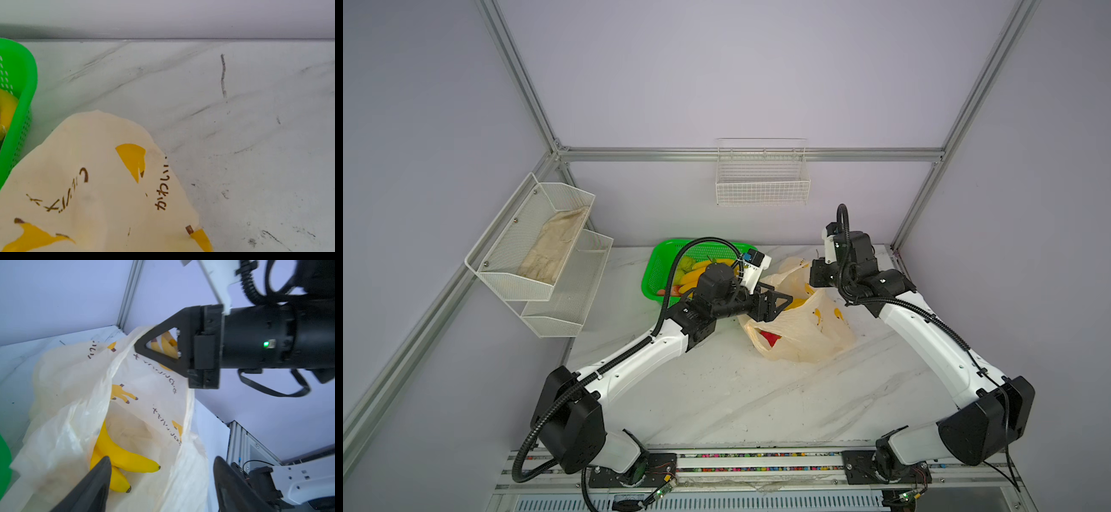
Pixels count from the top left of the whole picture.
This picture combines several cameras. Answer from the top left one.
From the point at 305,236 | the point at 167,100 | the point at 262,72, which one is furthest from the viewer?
the point at 262,72

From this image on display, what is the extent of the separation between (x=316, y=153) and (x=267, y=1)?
20.1 cm

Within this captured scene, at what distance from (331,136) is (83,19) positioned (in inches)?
14.58

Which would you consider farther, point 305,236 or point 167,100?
point 167,100

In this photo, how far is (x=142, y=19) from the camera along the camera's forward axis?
0.479 meters

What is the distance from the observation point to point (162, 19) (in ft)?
1.575

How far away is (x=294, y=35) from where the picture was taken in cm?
52.4

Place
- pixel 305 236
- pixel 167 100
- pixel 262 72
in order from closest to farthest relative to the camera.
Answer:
pixel 305 236, pixel 167 100, pixel 262 72

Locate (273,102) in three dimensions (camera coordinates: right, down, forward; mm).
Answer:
(132, -28, 457)

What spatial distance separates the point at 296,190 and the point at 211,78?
171 mm

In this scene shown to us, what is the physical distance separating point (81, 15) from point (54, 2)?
46mm

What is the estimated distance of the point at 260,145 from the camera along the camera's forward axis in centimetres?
42.7

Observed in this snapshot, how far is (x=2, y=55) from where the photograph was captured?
1.175 ft

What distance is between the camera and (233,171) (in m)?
0.408

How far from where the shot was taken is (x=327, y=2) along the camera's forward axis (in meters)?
0.479

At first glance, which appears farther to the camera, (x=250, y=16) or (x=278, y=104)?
(x=250, y=16)

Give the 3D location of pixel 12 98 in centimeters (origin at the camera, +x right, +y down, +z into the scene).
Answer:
(-20.6, -3.6, 36.9)

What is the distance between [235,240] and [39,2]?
407mm

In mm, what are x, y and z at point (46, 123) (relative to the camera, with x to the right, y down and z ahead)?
(-174, -5, 412)

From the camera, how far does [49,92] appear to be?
0.434 metres

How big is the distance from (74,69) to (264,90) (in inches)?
10.68

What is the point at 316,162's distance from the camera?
42.4 cm
